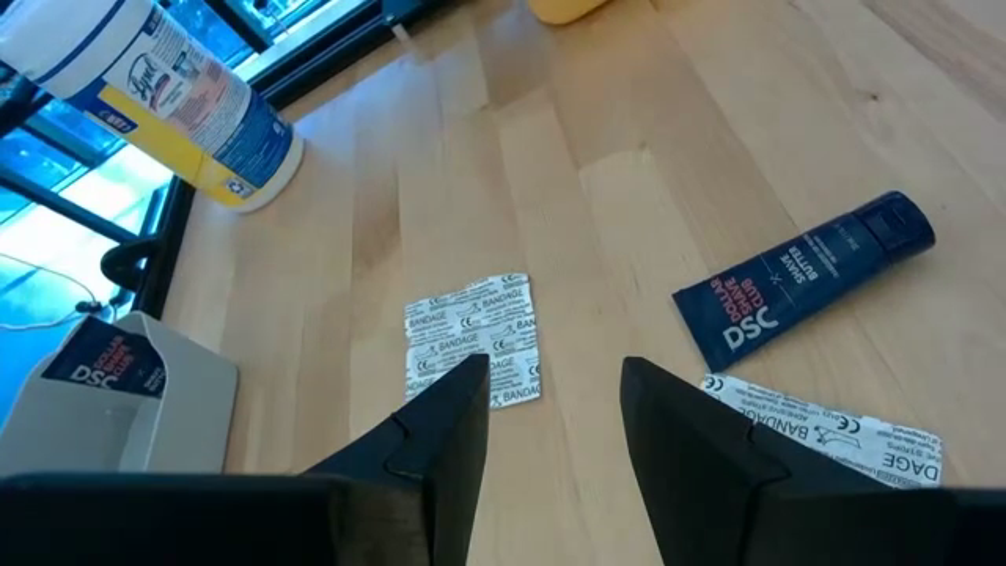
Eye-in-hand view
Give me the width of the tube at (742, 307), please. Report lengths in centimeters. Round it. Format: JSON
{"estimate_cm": 3}

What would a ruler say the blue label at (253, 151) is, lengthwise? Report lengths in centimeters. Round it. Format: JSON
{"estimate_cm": 7}

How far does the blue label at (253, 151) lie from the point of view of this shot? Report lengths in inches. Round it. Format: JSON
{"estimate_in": 18}

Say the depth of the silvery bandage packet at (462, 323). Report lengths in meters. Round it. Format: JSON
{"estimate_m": 0.32}

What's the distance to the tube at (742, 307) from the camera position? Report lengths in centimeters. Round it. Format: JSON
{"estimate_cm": 23}

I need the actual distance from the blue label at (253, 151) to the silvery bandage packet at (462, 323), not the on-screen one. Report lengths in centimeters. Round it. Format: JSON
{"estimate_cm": 29}

